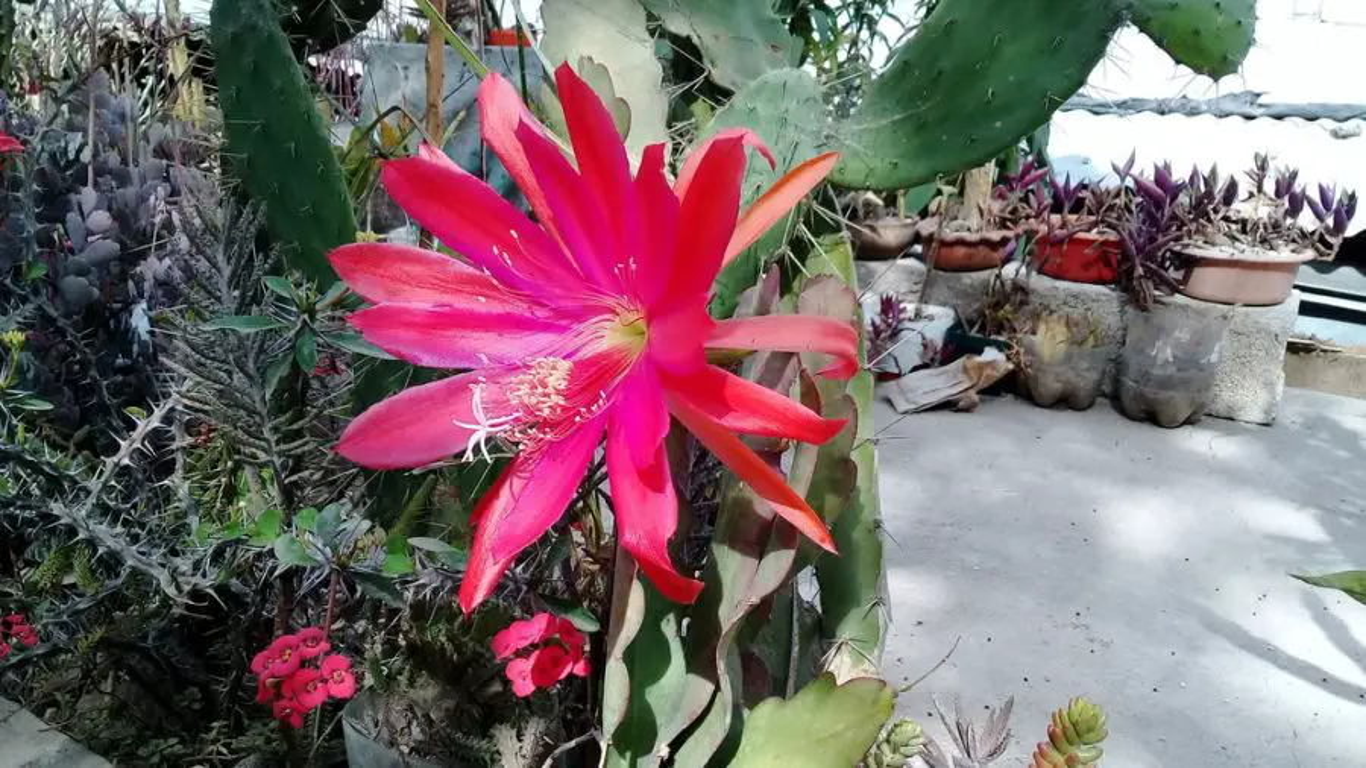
Could you tell me the width of the potted plant near (x=1257, y=234), in meters? Answer: Approx. 0.35 meters
Between the potted plant near (x=1257, y=234) and the terracotta pot near (x=1242, y=275), how far is it, in meters? Answer: Approx. 0.10 meters
Tell me the distance from the viewpoint to the terracotta pot near (x=1242, y=275). I need it in meters. Answer: Approx. 2.39 meters
